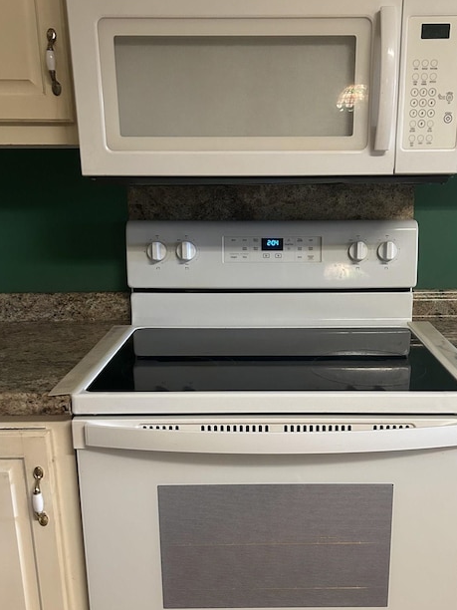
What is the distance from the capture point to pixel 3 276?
5.51 feet

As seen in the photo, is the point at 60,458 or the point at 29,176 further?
the point at 29,176

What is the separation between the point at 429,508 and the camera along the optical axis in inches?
42.5

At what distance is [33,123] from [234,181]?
44 cm

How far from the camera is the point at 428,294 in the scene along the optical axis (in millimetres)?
1602

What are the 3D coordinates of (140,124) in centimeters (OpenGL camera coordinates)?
(-17, 36, -124)

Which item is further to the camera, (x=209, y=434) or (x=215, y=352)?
(x=215, y=352)

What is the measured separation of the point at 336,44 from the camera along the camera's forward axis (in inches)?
46.8

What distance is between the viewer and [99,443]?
1.08 metres

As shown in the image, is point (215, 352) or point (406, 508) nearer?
point (406, 508)

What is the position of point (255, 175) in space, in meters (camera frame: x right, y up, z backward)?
(0.06, 0.26, -1.23)

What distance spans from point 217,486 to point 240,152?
0.66m

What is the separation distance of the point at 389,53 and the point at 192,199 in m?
0.62

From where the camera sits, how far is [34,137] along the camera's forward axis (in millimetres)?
1323

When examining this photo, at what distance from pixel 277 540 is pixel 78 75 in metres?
0.97

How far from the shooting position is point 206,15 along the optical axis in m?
1.17

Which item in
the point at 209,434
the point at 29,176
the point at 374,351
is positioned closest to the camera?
the point at 209,434

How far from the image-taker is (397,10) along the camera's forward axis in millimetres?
1139

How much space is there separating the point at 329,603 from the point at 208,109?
1.01 m

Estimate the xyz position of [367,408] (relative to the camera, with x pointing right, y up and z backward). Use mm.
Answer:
(253, -187, -1057)

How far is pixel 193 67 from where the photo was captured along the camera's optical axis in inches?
47.9

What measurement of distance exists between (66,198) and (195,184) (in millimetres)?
366

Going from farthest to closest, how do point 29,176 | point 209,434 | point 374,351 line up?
point 29,176 > point 374,351 > point 209,434
